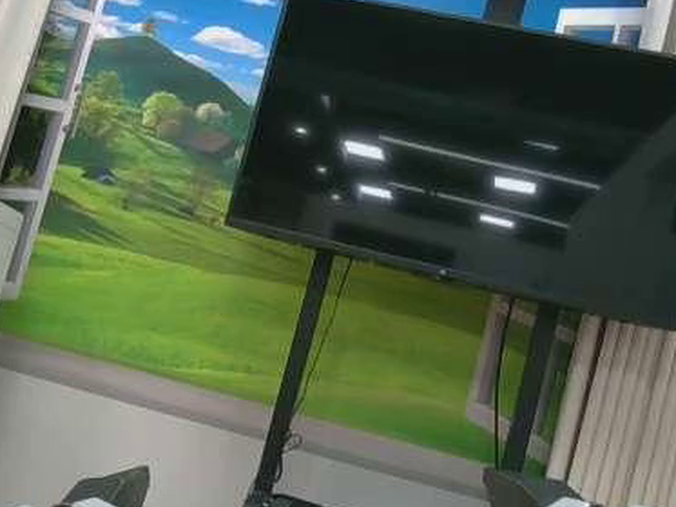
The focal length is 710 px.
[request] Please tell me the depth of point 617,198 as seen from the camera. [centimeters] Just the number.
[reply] 149.0
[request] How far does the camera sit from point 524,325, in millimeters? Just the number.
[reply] 1705
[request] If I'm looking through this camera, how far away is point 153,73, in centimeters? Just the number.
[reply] 184.7
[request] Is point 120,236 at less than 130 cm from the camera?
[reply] No
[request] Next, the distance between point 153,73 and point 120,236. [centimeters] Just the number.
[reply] 43.3
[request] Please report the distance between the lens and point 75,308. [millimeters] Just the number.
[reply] 1742
